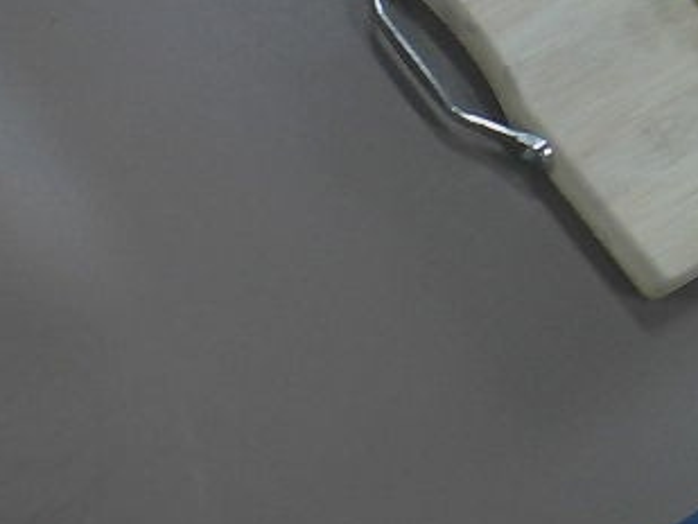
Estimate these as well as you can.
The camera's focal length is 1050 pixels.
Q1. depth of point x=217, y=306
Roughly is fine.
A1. That's 38cm.

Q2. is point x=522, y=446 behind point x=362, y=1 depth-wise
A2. No.

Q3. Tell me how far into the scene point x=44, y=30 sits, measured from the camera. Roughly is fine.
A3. Close to 41cm.

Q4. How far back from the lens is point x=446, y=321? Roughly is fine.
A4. Point x=446, y=321 sits about 38cm away.

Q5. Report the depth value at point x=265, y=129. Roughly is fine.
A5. Around 40cm.

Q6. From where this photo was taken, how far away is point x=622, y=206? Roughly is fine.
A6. About 38cm from the camera.

